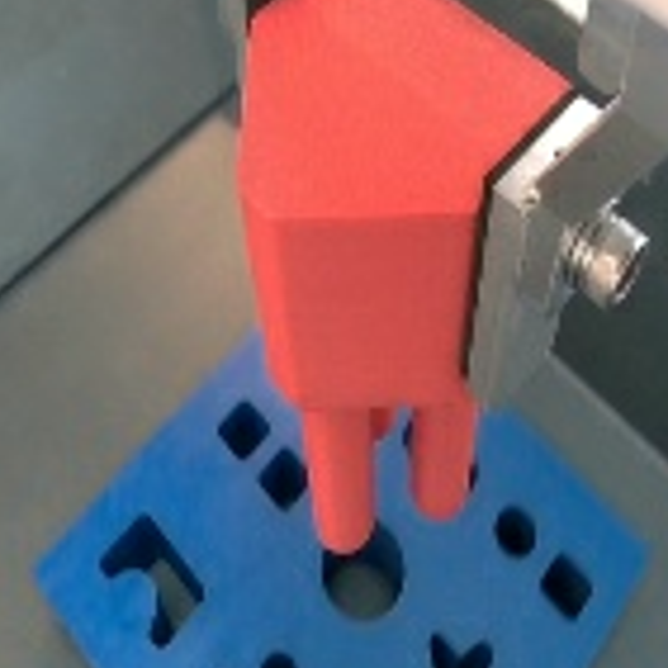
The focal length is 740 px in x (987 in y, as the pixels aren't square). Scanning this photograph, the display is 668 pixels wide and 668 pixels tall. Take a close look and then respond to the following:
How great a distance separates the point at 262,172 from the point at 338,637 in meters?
0.28

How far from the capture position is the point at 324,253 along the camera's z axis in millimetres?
117

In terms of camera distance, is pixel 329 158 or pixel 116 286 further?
pixel 116 286

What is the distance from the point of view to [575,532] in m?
0.39

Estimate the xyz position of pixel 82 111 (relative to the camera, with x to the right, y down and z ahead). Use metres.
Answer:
(-0.176, -0.117, 0.529)

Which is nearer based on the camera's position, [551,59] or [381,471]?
[381,471]

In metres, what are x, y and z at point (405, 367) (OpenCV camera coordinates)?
(0.013, 0.005, 0.133)

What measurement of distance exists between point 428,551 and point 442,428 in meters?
0.23

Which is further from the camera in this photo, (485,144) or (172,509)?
(172,509)

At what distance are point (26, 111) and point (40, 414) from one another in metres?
0.16

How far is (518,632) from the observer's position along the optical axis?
0.36 metres

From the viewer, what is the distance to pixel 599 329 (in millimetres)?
465

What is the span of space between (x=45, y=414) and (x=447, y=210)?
0.41m

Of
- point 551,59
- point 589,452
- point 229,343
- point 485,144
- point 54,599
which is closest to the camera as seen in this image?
point 485,144

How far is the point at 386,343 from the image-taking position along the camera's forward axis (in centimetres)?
13.0

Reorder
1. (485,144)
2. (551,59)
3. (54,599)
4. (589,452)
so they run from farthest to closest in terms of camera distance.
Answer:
(589,452)
(551,59)
(54,599)
(485,144)

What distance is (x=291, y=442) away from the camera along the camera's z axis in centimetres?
40.5

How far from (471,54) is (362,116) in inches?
0.87

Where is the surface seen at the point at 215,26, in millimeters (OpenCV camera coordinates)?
(-91, -177, 581)

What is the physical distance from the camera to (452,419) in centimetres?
16.2

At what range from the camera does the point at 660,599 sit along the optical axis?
1.383 feet

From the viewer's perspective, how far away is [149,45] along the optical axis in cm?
55.4

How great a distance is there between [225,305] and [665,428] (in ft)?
0.96
